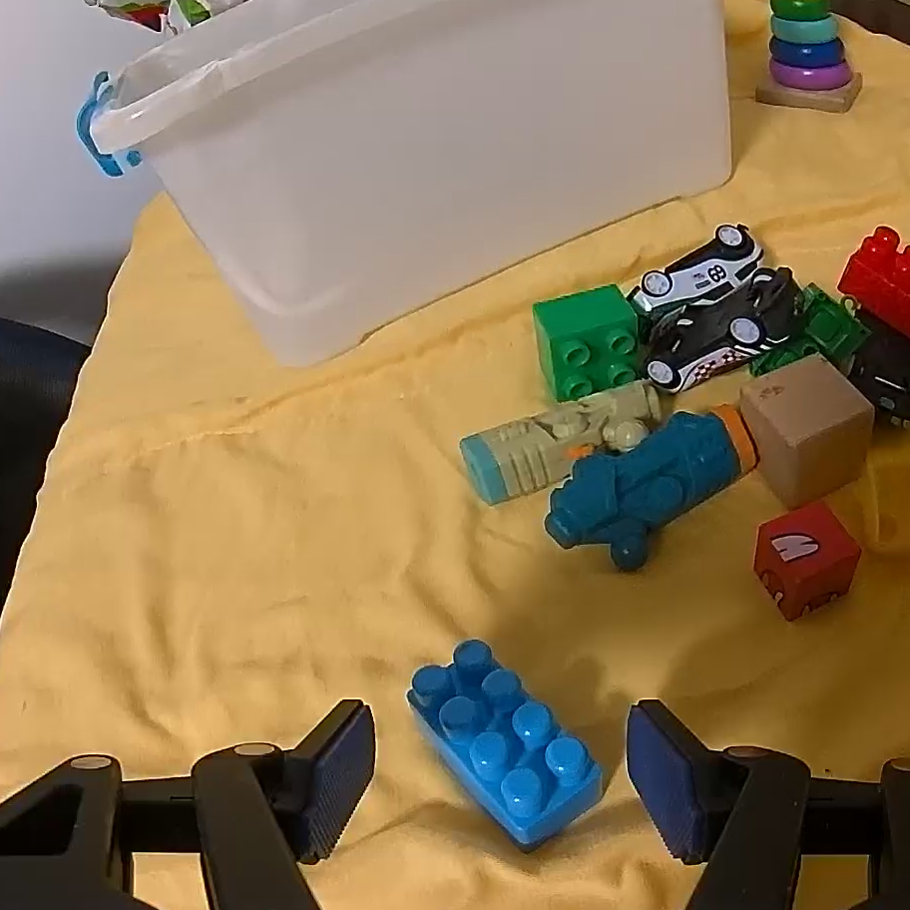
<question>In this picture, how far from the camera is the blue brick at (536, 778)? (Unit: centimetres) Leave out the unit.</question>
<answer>15.4</answer>
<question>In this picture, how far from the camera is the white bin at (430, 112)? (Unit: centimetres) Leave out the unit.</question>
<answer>23.9</answer>
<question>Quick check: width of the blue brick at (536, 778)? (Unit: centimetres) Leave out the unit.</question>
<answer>2.6</answer>
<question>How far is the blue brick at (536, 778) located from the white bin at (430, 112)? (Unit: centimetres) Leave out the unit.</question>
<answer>22.7</answer>
